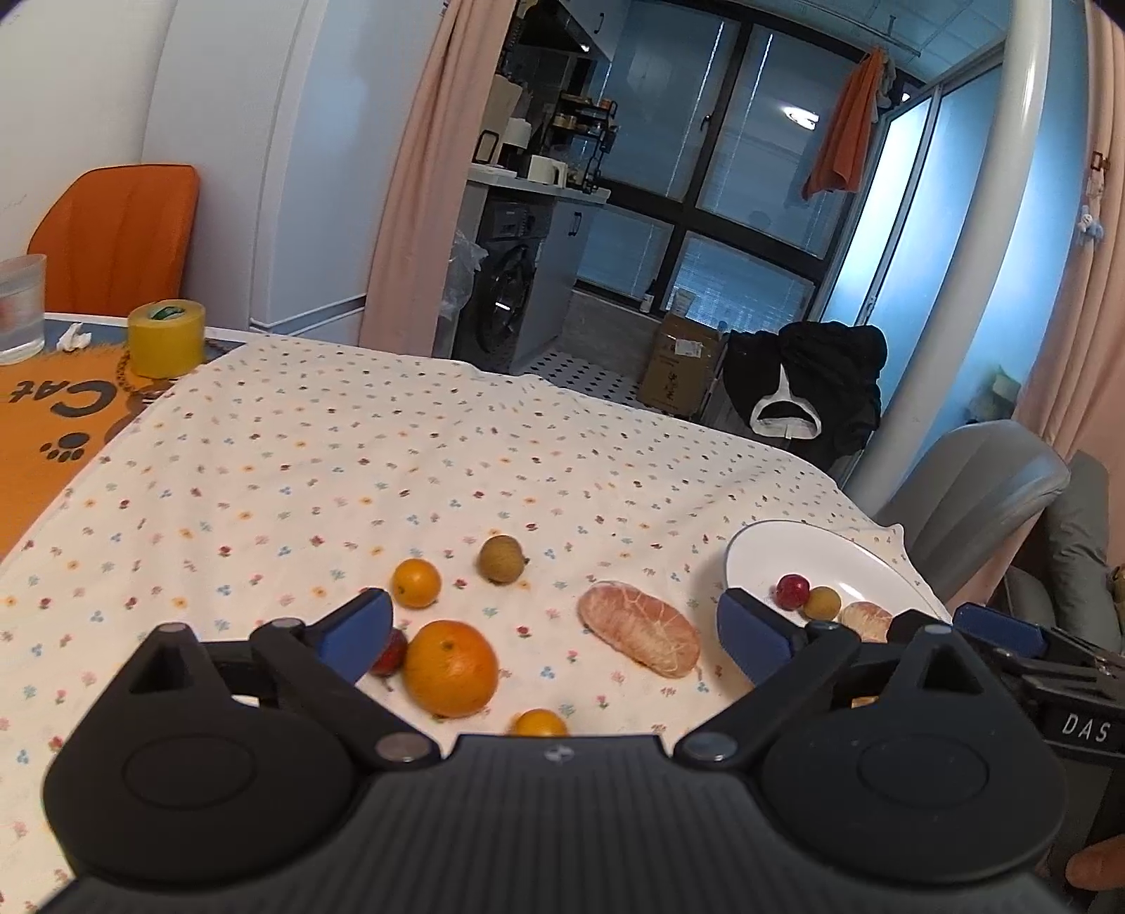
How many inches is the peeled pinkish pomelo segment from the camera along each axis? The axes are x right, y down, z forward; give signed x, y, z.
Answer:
[1.8, 3.4, 10.8]
